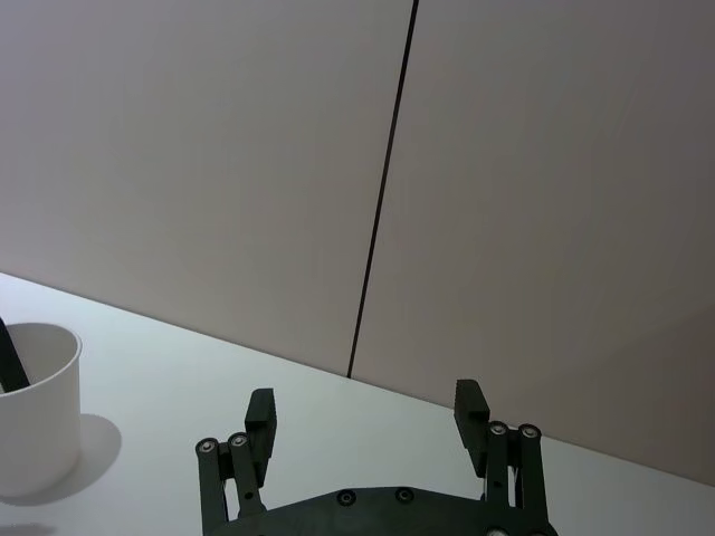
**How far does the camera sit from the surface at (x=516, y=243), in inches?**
15.8

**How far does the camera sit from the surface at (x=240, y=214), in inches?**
18.5

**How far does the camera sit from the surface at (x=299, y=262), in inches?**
18.7

